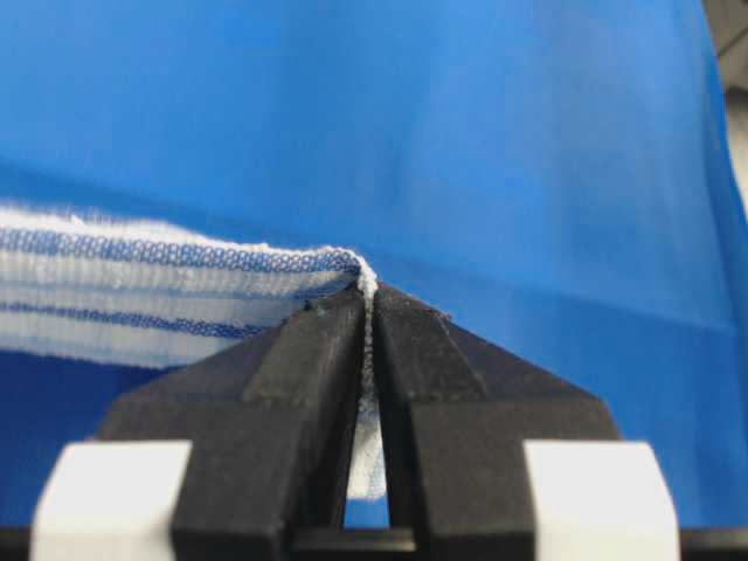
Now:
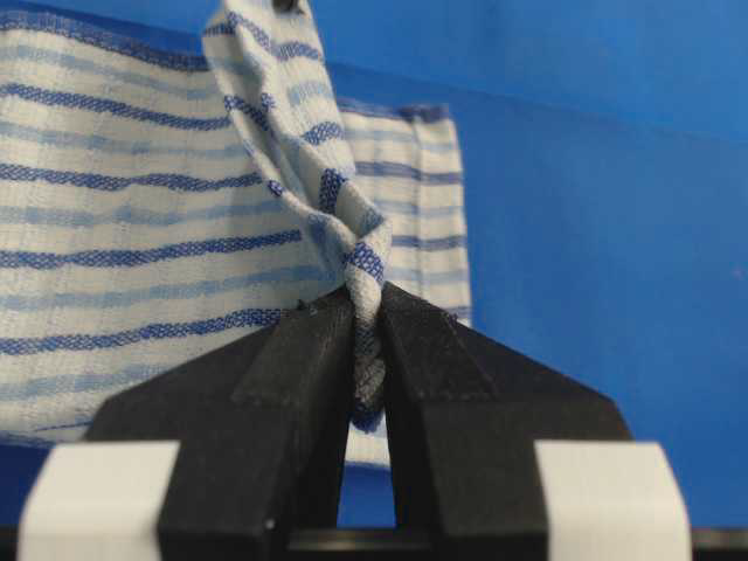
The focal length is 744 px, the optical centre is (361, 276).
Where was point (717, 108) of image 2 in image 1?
[639, 297]
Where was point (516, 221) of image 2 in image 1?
hidden
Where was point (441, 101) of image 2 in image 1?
hidden
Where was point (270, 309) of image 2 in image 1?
hidden
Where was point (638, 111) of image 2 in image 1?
[561, 299]
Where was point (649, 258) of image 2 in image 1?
hidden
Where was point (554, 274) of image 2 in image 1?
hidden
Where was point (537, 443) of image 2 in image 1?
on the gripper
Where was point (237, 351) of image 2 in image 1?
on the gripper
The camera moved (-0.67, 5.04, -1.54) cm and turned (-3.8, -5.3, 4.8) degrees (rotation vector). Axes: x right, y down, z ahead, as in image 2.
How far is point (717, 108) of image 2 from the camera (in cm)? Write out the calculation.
In image 1: (639, 297)
Lens distortion: small
Corrected for the turn = (639, 297) rotated by (3.8, 5.3, -4.8) degrees = (720, 220)
Disparity in y = 220 - 108 = 112 px
Pixels from centre = 220 - 276 = -56 px
Depth = (focal length * move down - pixels from centre * move ahead) / disparity = (744 * 5.04 - (-56) * (-1.54)) / 112 = (3749.76 - 86.24) / 112 = 3663.52 / 112 = 32.7 cm
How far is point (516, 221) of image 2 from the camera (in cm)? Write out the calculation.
In image 1: hidden, so can't triangulate
Depth by eye ~ 27.3 cm
